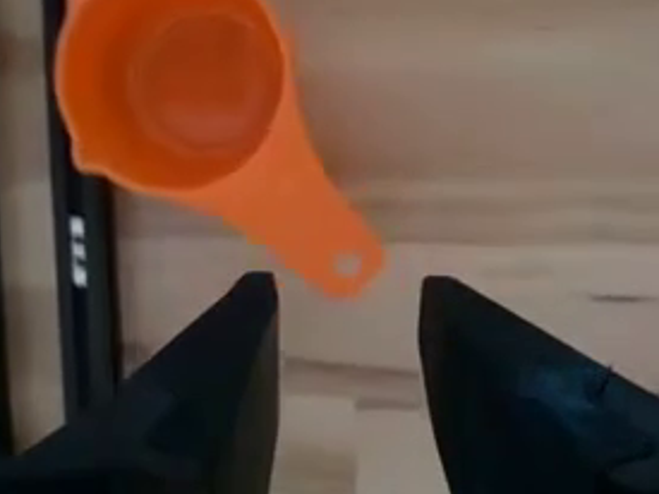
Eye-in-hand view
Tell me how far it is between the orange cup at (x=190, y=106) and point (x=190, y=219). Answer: Roughly 48 millimetres
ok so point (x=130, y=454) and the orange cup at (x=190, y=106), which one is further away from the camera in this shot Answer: The orange cup at (x=190, y=106)
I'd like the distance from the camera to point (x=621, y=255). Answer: Roughly 312 millimetres
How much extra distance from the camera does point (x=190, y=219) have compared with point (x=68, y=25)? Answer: Roughly 59 millimetres
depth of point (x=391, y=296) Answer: Roughly 325 millimetres
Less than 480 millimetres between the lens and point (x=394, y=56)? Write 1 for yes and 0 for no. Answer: 1
